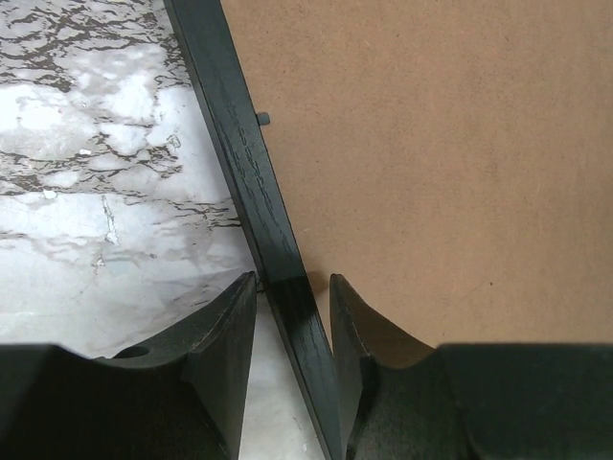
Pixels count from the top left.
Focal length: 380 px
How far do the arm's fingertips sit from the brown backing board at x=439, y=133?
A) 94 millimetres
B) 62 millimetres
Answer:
A)
